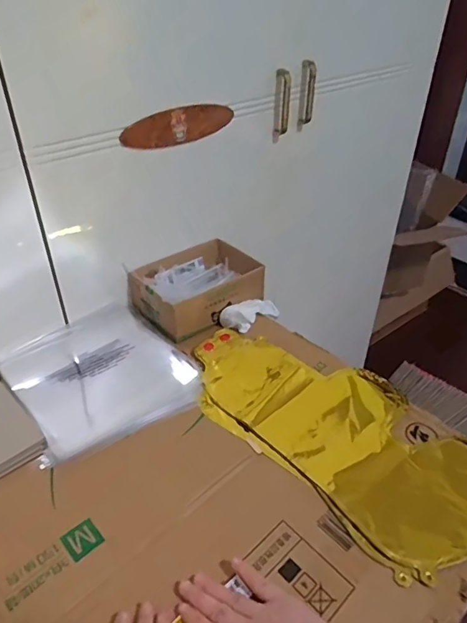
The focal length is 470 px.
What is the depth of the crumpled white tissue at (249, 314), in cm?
76.1
